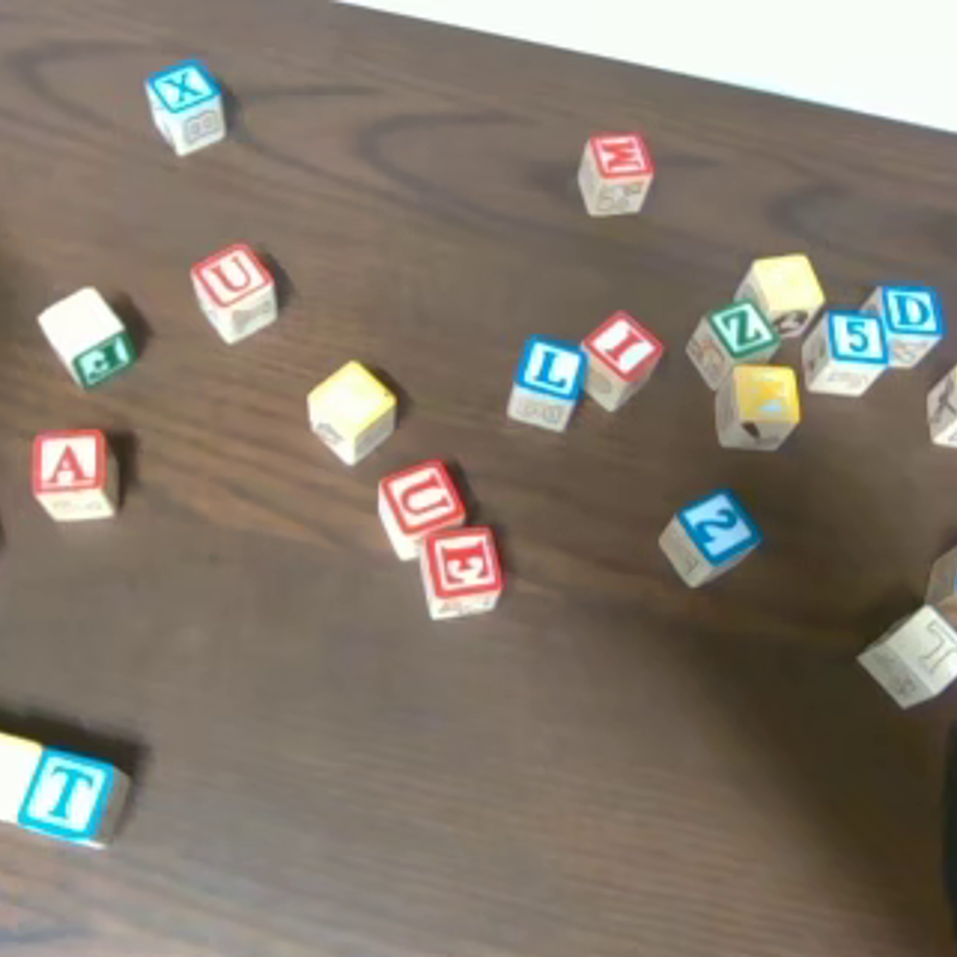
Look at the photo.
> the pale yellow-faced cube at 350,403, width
around 3.9 cm
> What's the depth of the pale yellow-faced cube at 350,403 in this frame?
around 44.7 cm
